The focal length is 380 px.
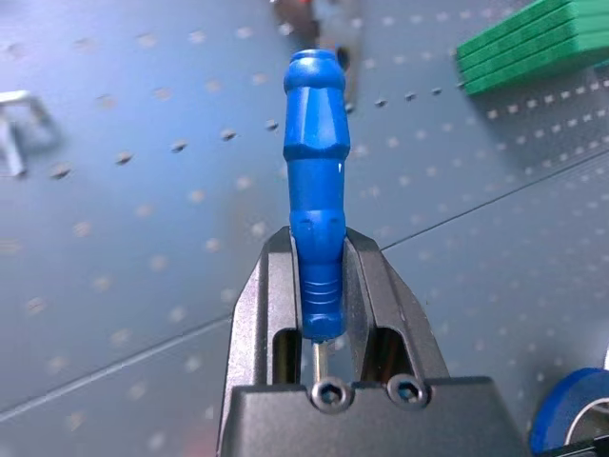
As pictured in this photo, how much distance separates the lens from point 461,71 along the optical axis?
0.266 meters

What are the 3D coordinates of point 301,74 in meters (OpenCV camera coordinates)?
(-0.001, -0.051, 0.123)

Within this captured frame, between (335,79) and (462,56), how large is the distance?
0.185 meters

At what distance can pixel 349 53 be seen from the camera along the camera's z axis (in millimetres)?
231

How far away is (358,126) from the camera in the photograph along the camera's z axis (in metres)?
0.231

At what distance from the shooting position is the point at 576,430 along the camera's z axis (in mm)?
292

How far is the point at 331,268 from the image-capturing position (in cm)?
12.0

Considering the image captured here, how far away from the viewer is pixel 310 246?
0.385ft

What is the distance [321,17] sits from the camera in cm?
22.3

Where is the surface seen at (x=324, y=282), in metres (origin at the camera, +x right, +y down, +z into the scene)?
(0.006, 0.016, 0.119)

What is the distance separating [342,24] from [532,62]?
118 millimetres

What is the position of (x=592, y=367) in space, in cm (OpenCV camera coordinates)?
(23.9, 11.3, 31.0)

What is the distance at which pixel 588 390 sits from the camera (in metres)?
0.284

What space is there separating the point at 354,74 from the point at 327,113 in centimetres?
13.0

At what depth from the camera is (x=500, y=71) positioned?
0.805 feet

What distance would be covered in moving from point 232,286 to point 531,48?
22.5cm
